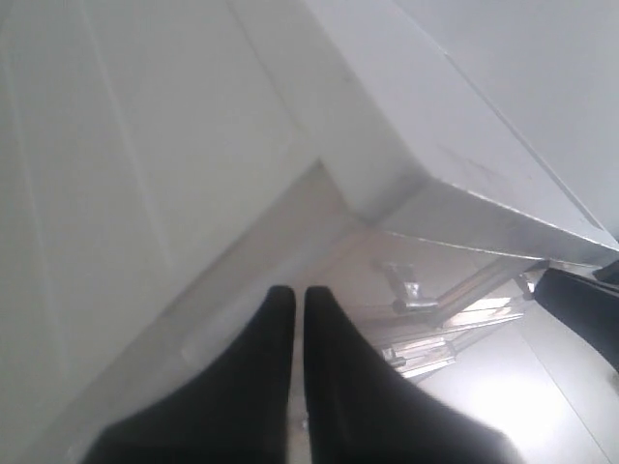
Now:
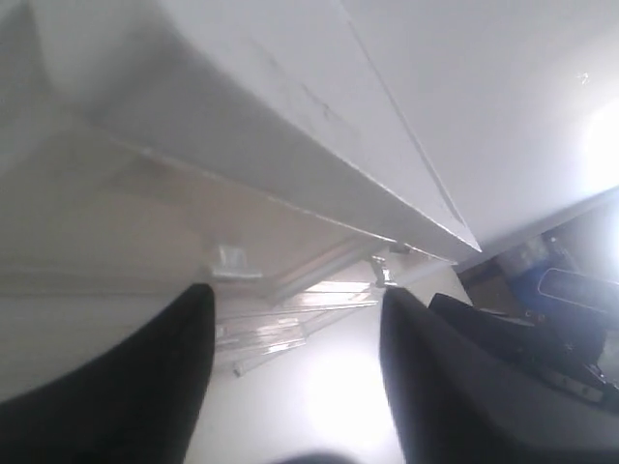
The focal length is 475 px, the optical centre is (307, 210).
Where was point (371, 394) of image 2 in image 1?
[524, 410]
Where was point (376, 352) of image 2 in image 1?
[521, 366]
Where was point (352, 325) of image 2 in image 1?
[490, 341]
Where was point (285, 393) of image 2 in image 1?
hidden
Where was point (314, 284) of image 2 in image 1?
[470, 306]
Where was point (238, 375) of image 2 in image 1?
hidden
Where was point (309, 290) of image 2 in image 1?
[464, 311]
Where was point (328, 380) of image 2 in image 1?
[478, 398]
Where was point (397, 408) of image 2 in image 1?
on the gripper
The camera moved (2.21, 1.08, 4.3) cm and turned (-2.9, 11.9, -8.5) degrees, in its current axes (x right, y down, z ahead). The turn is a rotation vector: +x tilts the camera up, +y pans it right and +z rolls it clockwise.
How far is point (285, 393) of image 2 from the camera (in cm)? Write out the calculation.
Match in image 1: hidden, so can't triangulate
Depth by eye ≈ 46.8 cm
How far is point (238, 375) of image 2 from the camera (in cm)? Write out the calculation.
Match in image 1: hidden, so can't triangulate
Depth by eye ≈ 41.7 cm
